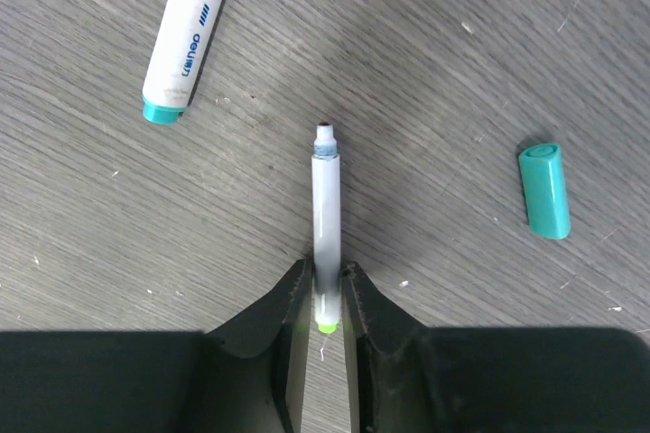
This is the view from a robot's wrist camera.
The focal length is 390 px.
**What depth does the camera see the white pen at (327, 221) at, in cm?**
~13.1 centimetres

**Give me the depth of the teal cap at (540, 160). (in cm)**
~11.9 centimetres

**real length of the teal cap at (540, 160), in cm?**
~3.2 centimetres

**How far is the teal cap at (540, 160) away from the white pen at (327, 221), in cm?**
~6.9 centimetres

